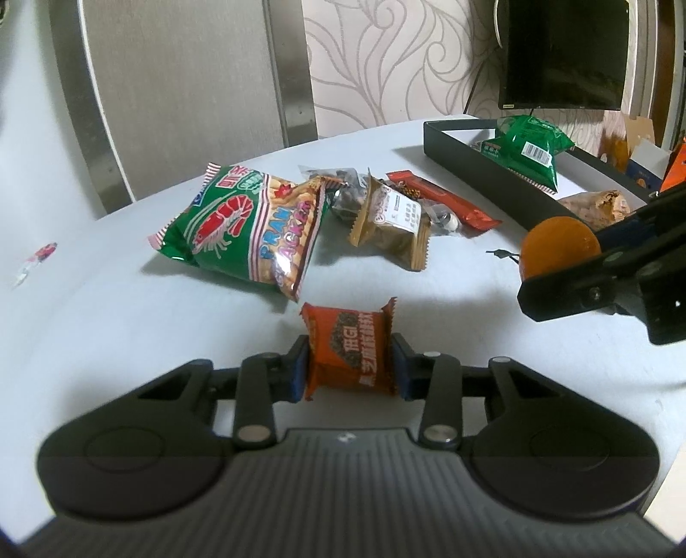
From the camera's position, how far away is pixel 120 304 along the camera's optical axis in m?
0.210

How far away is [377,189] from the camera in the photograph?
0.216m

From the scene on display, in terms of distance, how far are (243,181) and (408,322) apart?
14.6cm

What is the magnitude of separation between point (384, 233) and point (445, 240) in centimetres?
6.0

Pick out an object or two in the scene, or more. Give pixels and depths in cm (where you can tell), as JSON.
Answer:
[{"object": "tan wrapped cake", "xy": [392, 223], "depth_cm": 20.4}, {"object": "white table", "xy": [107, 309], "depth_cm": 20.6}, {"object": "black tray", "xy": [463, 148], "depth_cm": 29.3}, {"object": "red-orange bar", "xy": [443, 199]}, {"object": "orange snack packet", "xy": [348, 350], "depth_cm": 13.9}, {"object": "prawn cracker bag", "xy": [253, 227], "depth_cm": 19.0}]

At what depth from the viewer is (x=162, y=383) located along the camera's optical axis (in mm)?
76

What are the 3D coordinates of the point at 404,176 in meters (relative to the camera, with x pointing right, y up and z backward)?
(0.058, 0.089, -0.308)

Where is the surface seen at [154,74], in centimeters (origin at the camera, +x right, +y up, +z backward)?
(-28.0, 27.6, -33.7)

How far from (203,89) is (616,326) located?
0.549 metres

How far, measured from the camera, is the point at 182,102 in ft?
1.259

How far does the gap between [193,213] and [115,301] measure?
4.35 inches

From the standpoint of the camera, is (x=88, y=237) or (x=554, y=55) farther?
(x=554, y=55)

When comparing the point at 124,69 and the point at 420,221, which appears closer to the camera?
the point at 420,221

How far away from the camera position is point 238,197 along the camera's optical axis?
0.199 metres

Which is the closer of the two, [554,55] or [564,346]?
[564,346]

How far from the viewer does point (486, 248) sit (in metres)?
0.229

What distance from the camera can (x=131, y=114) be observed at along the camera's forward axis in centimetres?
35.5

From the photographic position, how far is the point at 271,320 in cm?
19.2
